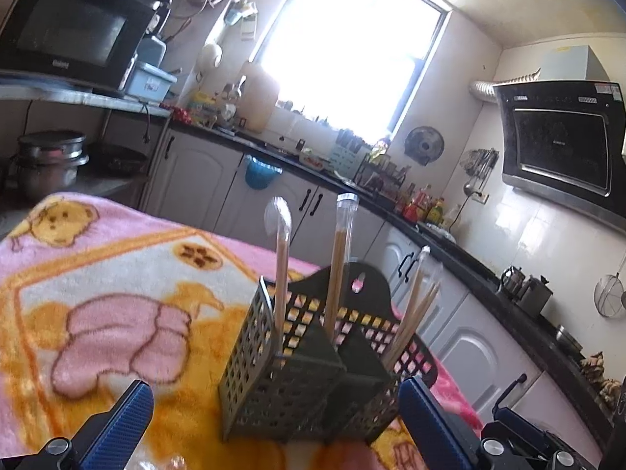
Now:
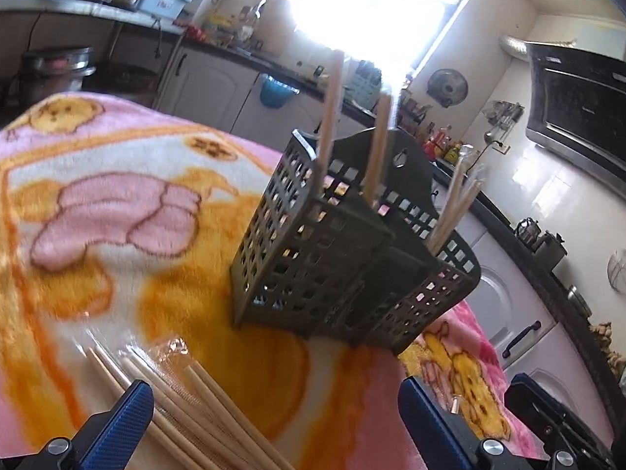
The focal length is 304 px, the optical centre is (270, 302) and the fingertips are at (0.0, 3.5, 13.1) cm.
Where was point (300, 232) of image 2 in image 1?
[267, 376]
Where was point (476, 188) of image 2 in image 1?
[435, 286]
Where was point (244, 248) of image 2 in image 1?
[228, 374]
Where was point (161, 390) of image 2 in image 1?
out of view
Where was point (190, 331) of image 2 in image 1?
[188, 447]
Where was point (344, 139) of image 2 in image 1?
[304, 279]
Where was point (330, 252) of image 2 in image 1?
[293, 386]
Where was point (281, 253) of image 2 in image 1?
[255, 390]
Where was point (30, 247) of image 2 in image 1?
[50, 374]
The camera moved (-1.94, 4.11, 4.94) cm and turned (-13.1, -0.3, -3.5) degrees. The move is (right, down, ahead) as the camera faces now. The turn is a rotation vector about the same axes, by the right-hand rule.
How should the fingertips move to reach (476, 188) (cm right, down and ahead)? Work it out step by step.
Same point in image 1: (435, 286)
Lens distortion: too large to triangulate
Estimated depth ≈ 22.3 cm
Right of the camera ≈ 19.4 cm
Down from the camera ≈ -10.7 cm
From the fingertips = (right, down, depth) - fingertips = (19.4, -10.7, 22.3) - (0.0, 3.5, 13.1) = (19.4, -14.2, 9.2) cm
Is that point where the fingertips would close? no
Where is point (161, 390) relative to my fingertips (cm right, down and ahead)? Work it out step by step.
Same point in image 1: out of view, so can't triangulate
Estimated depth ≈ 15.0 cm
Right of the camera ≈ -5.9 cm
Down from the camera ≈ 4.7 cm
From the fingertips = (right, down, depth) - fingertips = (-5.9, 4.7, 15.0) - (0.0, 3.5, 13.1) = (-5.9, 1.2, 1.9) cm
Is that point where the fingertips would close? no
